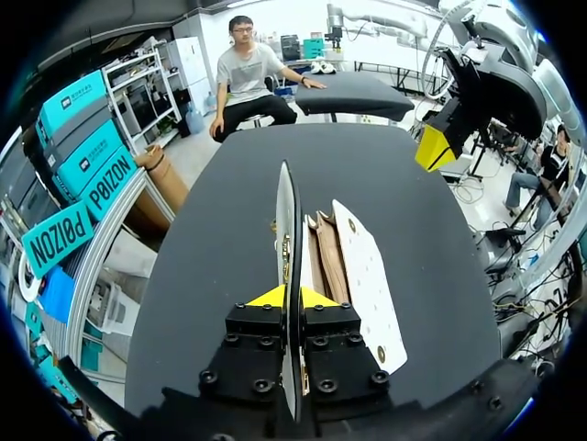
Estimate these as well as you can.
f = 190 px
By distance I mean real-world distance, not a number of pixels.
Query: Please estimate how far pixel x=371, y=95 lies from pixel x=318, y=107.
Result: That's roughly 33.7 cm.
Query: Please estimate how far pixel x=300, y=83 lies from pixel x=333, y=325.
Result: That's roughly 146.1 cm.
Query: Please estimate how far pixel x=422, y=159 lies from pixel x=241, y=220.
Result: That's roughly 33.8 cm.
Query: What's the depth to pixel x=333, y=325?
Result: Its depth is about 7.5 cm.
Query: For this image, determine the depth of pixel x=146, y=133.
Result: It's about 248.1 cm away.
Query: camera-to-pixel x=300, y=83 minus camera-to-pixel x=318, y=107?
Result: Close to 20.9 cm.
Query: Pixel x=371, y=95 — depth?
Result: Roughly 90.3 cm from the viewpoint.
